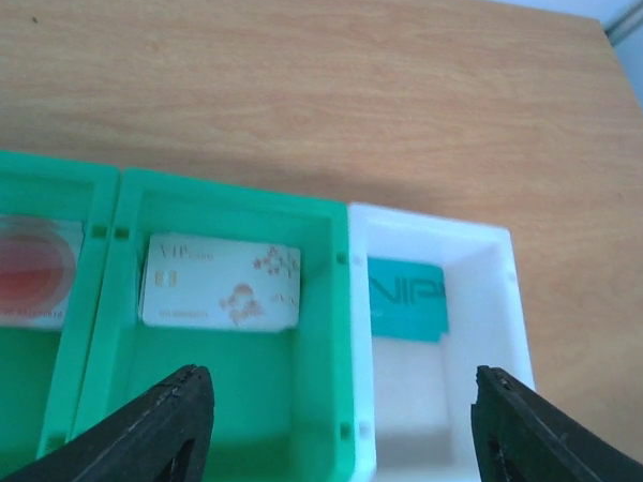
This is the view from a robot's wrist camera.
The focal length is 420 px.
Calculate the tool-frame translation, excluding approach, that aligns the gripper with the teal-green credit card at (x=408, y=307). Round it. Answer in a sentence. To line the gripper up with the teal-green credit card at (x=408, y=307) in its own frame, it should move 0.05 m to the right and 0.11 m down.
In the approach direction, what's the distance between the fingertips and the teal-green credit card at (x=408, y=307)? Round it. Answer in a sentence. Along the tool axis, the teal-green credit card at (x=408, y=307) sits beyond the tool tip by 0.18 m.
